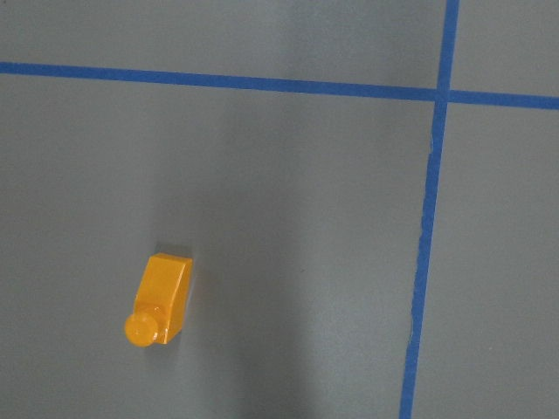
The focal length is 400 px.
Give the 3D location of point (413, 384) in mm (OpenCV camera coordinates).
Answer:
(111, 147, 337)

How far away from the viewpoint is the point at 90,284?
14.13 inches

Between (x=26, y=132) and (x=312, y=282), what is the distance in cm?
28.3

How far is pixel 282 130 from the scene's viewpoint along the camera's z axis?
0.336 m

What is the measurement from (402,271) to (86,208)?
27.7cm

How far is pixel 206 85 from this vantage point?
1.113 feet

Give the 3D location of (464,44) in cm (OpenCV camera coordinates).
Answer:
(14.5, -13.0, 31.8)

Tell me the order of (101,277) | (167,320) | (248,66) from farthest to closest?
(101,277)
(248,66)
(167,320)

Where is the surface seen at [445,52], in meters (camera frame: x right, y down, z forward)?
(0.131, -0.123, 0.320)

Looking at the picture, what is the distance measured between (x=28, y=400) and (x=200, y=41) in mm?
360

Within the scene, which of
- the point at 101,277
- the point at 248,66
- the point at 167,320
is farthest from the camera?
the point at 101,277

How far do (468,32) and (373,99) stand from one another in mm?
89

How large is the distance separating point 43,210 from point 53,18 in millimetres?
168

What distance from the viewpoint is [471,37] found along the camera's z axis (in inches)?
12.49

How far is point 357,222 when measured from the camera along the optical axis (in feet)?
1.096

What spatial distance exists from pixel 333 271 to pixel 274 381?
109mm

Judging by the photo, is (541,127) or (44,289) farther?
(44,289)

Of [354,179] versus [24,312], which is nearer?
[354,179]

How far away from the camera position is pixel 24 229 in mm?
362

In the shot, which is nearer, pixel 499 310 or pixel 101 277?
pixel 499 310

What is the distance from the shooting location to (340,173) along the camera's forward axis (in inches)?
13.11

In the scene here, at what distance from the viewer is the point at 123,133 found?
0.348 metres

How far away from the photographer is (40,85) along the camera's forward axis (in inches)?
13.89
